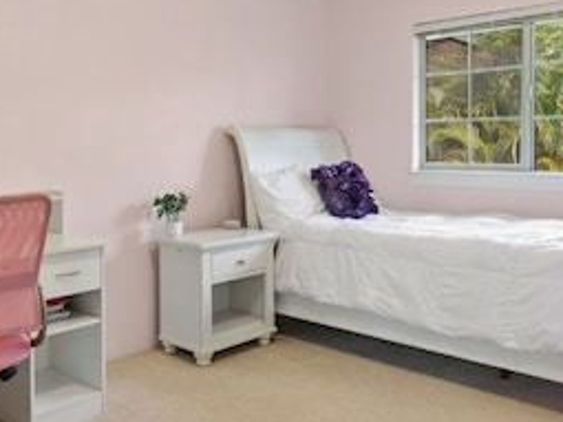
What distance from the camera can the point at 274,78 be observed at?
427 centimetres

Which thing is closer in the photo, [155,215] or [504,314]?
[504,314]

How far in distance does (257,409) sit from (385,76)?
256 centimetres

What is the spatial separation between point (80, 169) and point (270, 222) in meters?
1.15

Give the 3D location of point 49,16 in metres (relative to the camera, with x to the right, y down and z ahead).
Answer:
(-1.15, -0.97, 3.00)

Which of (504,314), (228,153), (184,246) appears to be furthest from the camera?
(228,153)

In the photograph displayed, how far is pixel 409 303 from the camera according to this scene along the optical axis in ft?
10.2

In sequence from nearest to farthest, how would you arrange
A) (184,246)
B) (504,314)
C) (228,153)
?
(504,314)
(184,246)
(228,153)

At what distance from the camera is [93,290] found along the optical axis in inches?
108

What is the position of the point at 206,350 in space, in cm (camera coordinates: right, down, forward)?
(-39, 71, 332)

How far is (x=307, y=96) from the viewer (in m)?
4.55

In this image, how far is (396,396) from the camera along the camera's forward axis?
294cm

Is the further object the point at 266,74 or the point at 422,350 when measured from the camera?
the point at 266,74

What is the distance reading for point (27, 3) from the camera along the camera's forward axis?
291cm

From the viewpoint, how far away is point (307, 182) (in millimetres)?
4025

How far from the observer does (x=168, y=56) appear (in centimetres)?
357

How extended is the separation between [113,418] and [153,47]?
197 centimetres

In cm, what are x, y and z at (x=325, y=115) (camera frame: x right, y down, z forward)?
(34, -74, 471)

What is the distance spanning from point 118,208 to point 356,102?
202 cm

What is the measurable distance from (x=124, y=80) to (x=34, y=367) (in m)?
1.54

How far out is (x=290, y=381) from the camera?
10.3 ft

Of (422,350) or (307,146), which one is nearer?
(422,350)

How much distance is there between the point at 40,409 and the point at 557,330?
2.15 meters
